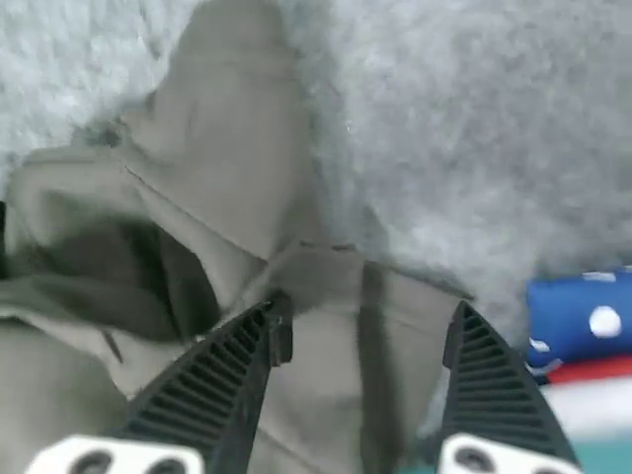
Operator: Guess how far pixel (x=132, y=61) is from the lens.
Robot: 146 mm.
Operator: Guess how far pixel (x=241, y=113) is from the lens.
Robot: 141 mm.
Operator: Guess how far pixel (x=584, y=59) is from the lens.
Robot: 146 mm.
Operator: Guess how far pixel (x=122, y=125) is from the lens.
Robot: 148 mm.
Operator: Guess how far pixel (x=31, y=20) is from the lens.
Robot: 142 mm.
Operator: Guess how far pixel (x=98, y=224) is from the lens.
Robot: 150 mm.
